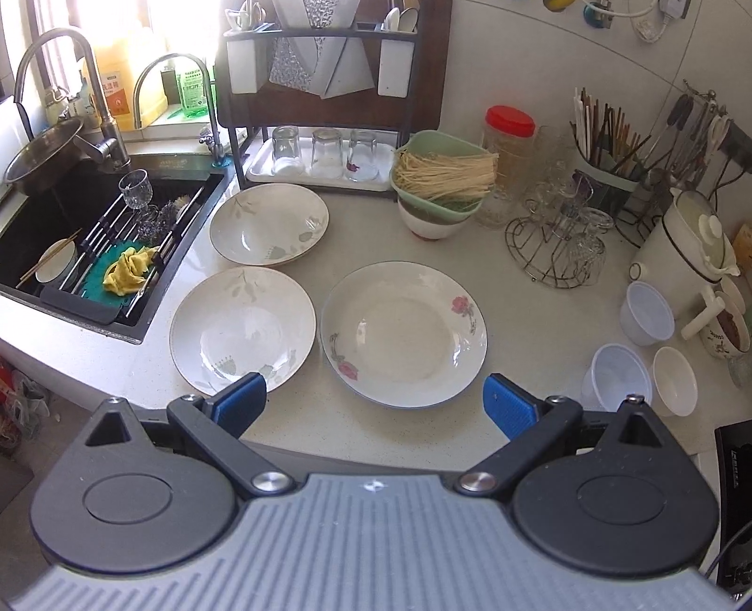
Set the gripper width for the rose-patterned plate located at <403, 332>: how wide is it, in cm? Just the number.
20.5
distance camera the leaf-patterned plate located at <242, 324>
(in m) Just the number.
0.436
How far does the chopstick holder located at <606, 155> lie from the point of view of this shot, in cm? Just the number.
52.4
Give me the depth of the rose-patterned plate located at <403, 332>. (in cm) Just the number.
44.7
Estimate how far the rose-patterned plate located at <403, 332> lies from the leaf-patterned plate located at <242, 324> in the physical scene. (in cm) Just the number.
21.0
